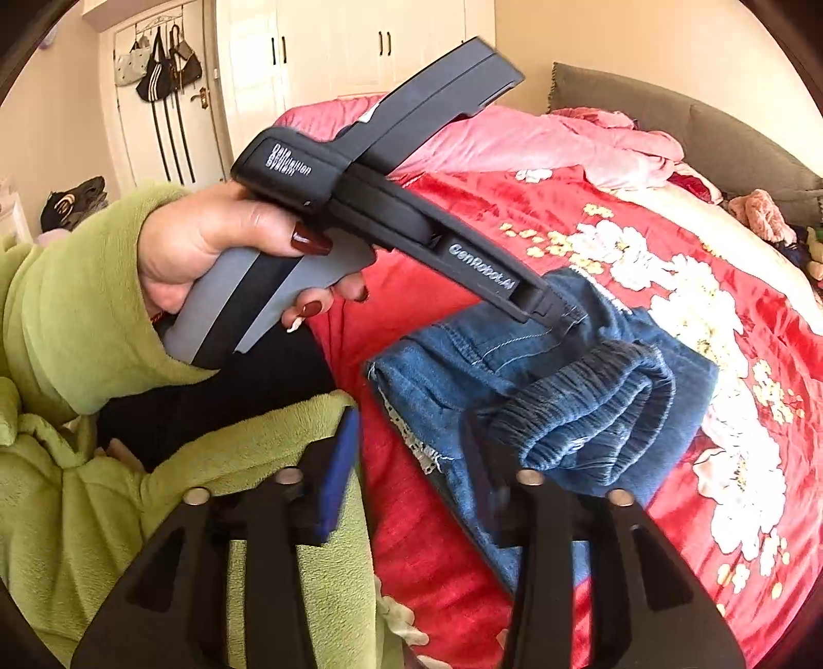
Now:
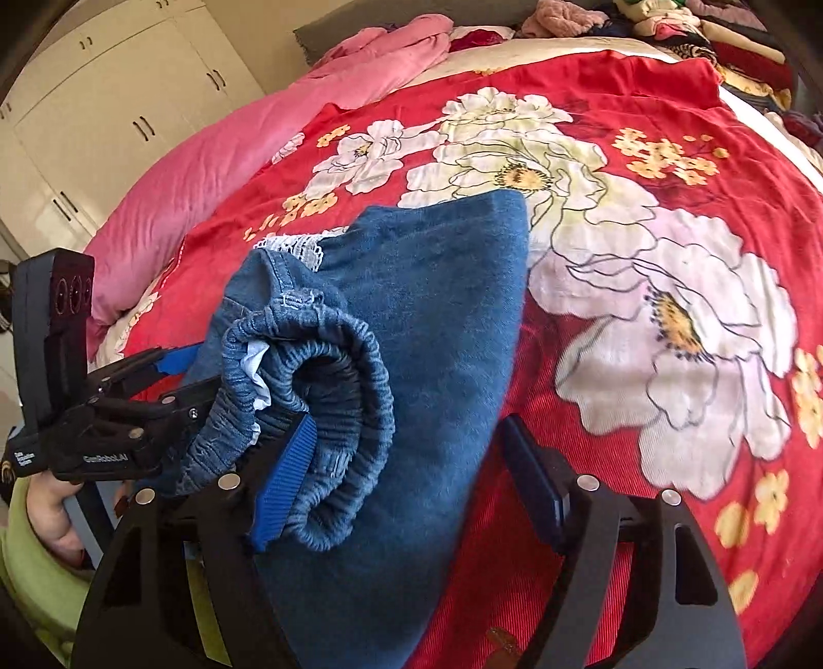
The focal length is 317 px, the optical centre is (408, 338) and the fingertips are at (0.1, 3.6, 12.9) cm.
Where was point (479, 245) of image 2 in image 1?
[700, 383]
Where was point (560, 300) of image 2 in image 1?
[708, 429]
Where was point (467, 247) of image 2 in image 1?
[694, 380]
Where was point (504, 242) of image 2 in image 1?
[709, 389]
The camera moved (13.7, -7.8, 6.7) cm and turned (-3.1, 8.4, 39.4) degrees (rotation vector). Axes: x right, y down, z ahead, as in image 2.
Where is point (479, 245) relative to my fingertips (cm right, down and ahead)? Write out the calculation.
In image 1: (700, 383)
Lens distortion: too large to triangulate
Depth ≈ 12.2 cm
Right of the camera ≈ 2.9 cm
Down from the camera ≈ -3.7 cm
Offset = (right, down, depth) − fingertips = (2.9, -3.7, 12.2) − (0.1, 3.6, 12.9) = (2.8, -7.3, -0.7) cm
Between the fingers? no
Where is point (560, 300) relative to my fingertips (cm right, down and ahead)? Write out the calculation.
In image 1: (708, 429)
Lens distortion: too large to triangulate
Depth ≈ 11.8 cm
Right of the camera ≈ 6.2 cm
Down from the camera ≈ -1.5 cm
Offset = (right, down, depth) − fingertips = (6.2, -1.5, 11.8) − (0.1, 3.6, 12.9) = (6.1, -5.1, -1.1) cm
Between the fingers? no
